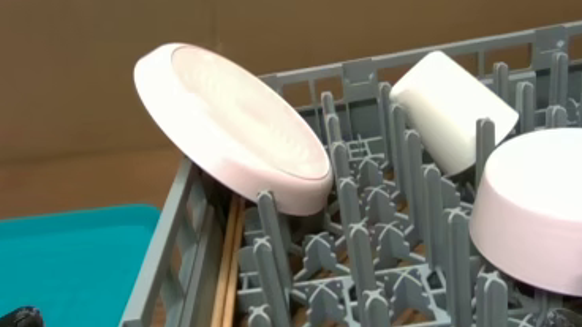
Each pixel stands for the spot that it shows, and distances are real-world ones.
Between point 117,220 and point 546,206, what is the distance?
0.380m

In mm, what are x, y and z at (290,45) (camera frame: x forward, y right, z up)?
(593, -1, 138)

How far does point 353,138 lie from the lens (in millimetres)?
536

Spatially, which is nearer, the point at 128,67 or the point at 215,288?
the point at 215,288

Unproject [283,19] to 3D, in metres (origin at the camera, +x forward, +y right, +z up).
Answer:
(0.579, -0.008, 0.164)

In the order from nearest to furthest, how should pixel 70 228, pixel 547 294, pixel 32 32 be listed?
pixel 547 294 < pixel 70 228 < pixel 32 32

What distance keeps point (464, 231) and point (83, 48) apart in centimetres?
51.9

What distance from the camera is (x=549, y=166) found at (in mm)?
291

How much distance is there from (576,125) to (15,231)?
559mm

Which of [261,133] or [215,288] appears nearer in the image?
[215,288]

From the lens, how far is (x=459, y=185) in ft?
1.360

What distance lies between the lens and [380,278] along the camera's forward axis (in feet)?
1.145

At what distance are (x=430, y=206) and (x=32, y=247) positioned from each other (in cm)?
37.4

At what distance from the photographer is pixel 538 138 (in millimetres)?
320

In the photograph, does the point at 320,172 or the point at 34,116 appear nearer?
the point at 320,172

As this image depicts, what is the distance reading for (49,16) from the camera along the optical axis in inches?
23.78

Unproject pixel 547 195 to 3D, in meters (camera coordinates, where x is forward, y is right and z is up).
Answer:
(0.270, 0.136, -0.017)

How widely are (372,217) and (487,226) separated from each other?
0.425 feet

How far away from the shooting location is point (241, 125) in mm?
363

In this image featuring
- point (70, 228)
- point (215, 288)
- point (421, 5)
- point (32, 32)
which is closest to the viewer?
point (215, 288)

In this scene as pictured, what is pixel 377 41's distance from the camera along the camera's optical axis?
1.910 feet

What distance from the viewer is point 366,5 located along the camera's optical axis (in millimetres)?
564

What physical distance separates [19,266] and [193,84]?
0.252 m
